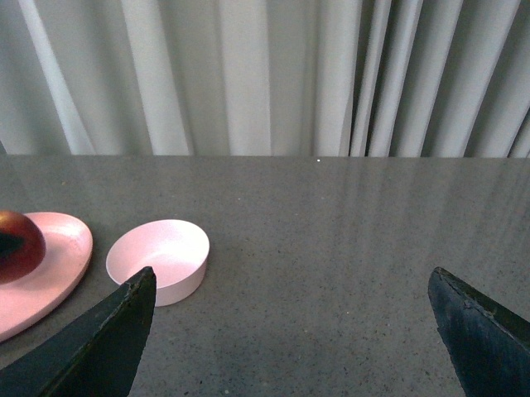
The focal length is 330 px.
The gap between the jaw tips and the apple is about 15.8 in.
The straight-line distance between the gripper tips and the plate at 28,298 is 16.1 in.
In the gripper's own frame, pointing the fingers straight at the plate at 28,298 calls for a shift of 11.2 in to the left and 8.6 in down.
